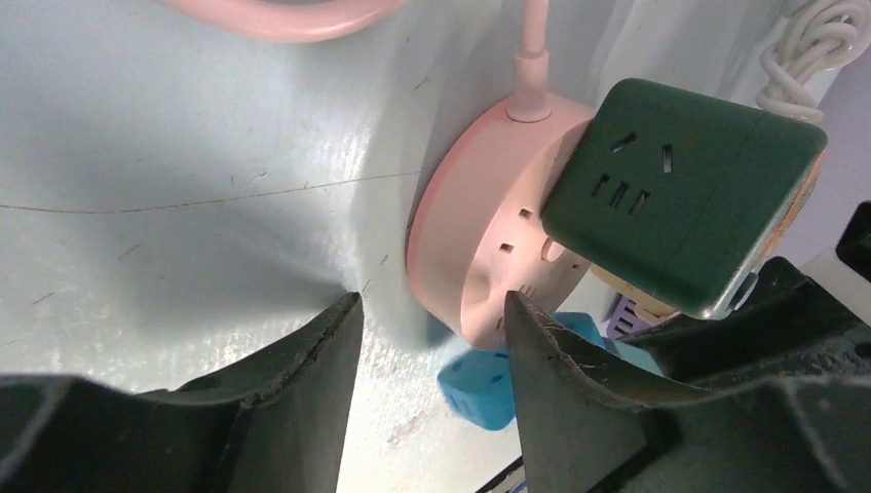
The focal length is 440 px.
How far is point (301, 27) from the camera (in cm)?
9.0
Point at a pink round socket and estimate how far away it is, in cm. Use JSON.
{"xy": [485, 254], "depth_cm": 13.7}
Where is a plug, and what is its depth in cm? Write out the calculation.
Location: (681, 190)
Endpoints: (629, 284), (730, 103)
Apparent size = √((730 - 629)² + (284 - 103)²) = 207 px
True size ≈ 5.6 cm
Depth = focal length · true size / apparent size = 440 · 5.6 / 207 = 11.9 cm
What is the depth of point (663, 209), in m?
0.122
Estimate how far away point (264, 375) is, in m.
0.078
